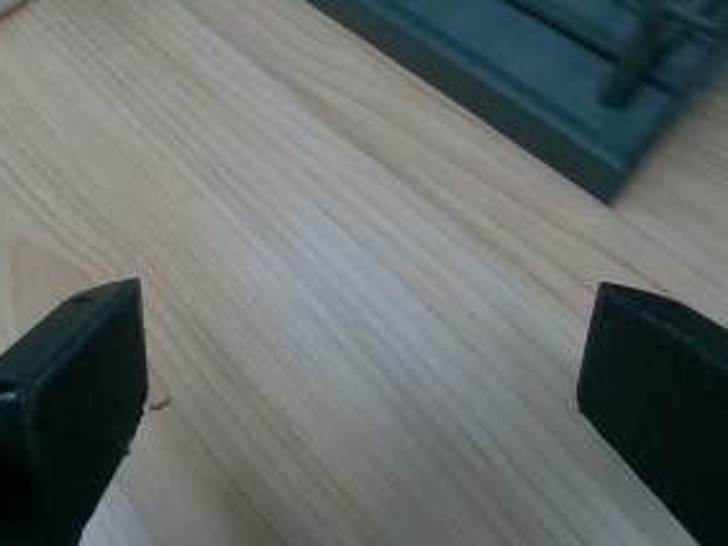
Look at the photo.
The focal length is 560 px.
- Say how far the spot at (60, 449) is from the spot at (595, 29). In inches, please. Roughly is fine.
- 7 inches.
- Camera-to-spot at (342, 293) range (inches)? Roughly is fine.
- 6 inches.
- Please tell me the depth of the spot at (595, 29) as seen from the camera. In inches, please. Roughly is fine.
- 7 inches.
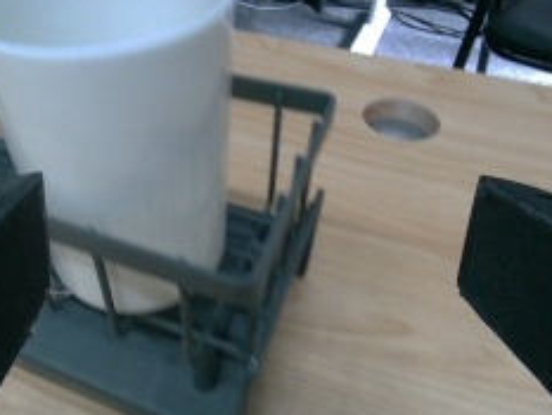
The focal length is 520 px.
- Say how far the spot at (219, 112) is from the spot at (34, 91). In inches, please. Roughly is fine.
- 2 inches.
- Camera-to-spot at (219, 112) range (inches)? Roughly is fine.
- 6 inches.
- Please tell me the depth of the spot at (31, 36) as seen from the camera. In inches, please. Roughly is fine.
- 6 inches.
